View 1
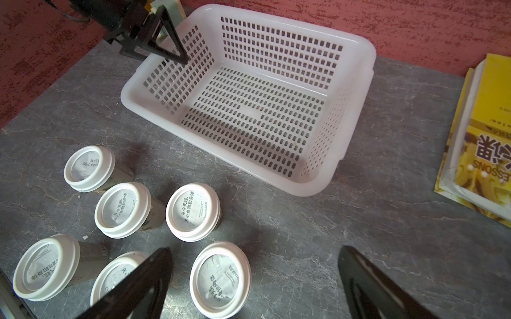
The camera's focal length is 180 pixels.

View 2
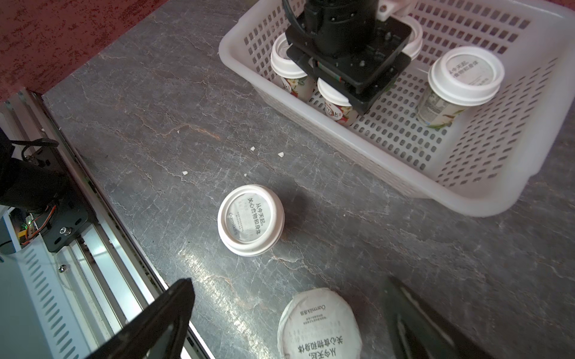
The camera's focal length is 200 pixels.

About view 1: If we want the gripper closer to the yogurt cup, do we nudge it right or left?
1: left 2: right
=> 1
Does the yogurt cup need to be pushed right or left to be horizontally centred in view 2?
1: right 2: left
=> 2
